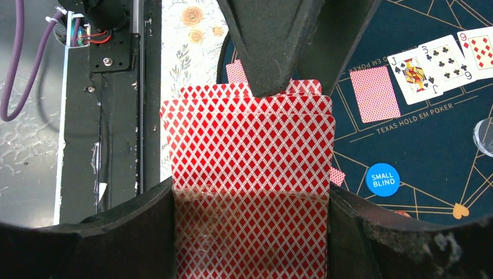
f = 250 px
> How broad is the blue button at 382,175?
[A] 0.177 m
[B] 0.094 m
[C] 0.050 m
C
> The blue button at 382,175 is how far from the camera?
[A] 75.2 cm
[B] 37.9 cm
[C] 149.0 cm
B
